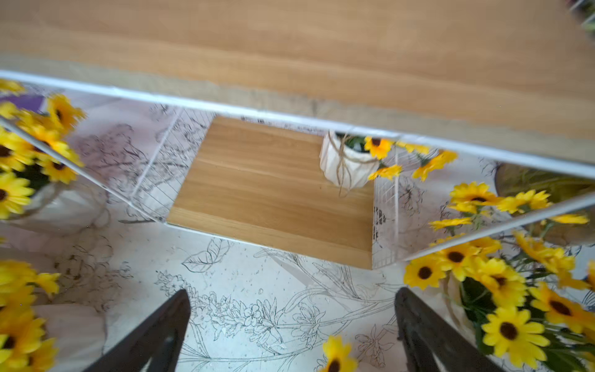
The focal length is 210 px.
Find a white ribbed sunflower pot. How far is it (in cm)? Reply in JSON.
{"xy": [348, 168], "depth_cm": 27.9}
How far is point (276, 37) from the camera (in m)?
0.085
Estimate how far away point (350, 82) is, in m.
0.074
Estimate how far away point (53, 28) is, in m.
0.088
